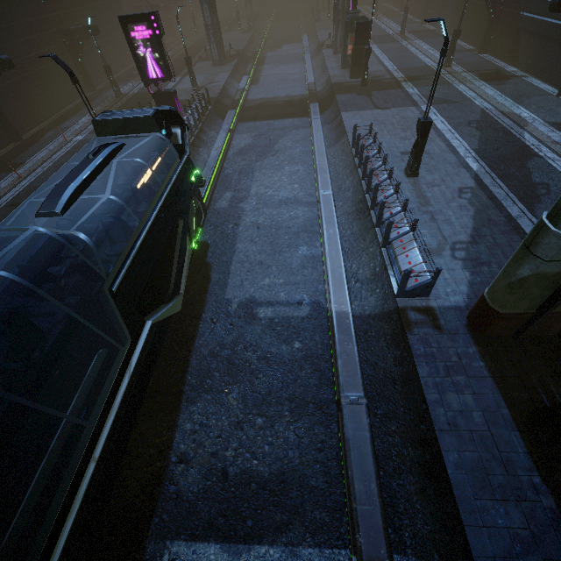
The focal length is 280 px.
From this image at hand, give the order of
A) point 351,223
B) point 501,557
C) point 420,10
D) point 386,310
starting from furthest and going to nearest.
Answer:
point 420,10
point 351,223
point 386,310
point 501,557

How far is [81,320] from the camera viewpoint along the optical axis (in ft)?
16.4

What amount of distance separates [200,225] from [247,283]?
10.9 ft

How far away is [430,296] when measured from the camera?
8914 mm

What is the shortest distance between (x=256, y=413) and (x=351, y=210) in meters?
9.80

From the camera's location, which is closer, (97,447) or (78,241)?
(97,447)

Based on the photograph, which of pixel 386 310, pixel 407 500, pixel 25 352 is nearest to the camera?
pixel 25 352

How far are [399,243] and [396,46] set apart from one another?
110 ft

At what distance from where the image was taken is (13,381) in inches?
183

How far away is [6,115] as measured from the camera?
2109 centimetres

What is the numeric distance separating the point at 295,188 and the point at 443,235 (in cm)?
811

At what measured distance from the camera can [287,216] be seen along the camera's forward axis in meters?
14.1

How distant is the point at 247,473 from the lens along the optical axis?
7.15 meters

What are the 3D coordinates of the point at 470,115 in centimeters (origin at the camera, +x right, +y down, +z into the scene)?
(1189, -1035, 1758)

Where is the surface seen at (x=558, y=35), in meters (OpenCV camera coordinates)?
(18.67, -16.43, 18.81)

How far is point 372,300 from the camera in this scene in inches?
389

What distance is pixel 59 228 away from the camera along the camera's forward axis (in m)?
7.04

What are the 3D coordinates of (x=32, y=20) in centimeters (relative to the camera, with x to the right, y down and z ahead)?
(-2048, -2150, 2320)

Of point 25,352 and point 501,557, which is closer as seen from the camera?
point 25,352

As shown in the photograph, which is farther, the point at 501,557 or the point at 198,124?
the point at 198,124

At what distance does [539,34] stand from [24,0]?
1578 inches

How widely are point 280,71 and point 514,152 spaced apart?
28.0 metres

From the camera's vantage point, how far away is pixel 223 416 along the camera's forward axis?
8102 mm
